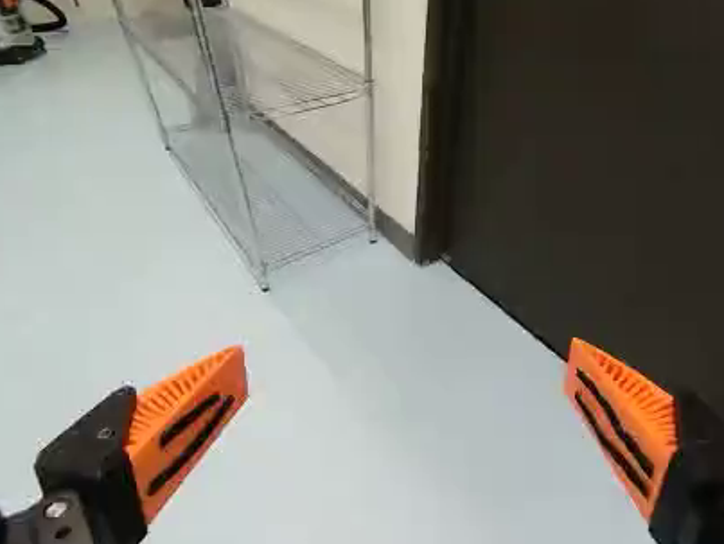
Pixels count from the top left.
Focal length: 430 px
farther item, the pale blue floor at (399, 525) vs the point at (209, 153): point at (209, 153)
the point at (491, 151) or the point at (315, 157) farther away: point at (315, 157)
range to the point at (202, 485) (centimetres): 93.6
